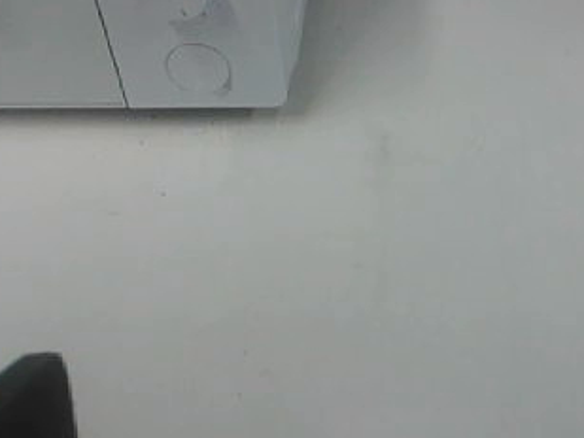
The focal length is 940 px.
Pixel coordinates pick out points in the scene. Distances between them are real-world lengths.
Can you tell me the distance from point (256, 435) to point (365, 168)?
0.164 meters

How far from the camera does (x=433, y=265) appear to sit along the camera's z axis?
0.458 metres

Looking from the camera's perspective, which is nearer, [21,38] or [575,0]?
[21,38]

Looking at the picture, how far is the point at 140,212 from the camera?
0.491 metres

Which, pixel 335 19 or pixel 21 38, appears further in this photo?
pixel 335 19

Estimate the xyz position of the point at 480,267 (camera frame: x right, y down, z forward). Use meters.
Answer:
(0.091, 0.023, 0.456)

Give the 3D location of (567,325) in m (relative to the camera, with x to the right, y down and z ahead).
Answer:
(0.126, 0.049, 0.430)

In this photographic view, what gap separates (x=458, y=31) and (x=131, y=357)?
0.957ft

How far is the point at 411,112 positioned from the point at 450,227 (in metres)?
0.089

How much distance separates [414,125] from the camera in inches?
20.70

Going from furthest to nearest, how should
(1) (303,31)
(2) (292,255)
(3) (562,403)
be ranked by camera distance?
1. (1) (303,31)
2. (2) (292,255)
3. (3) (562,403)

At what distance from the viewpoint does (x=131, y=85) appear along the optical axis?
0.519 metres

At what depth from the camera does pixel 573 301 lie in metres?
0.439

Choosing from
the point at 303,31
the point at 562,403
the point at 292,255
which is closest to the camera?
the point at 562,403

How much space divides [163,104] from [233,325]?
149 mm

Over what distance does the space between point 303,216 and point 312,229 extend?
10mm

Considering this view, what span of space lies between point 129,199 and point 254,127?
0.083 meters

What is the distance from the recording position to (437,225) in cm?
47.5

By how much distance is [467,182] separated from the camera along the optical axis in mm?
494

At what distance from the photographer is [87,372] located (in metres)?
0.428

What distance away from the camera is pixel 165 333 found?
439 mm

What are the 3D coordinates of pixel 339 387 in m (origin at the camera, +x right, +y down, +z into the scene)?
(0.021, 0.073, 0.416)

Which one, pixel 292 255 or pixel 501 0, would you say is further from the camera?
pixel 501 0
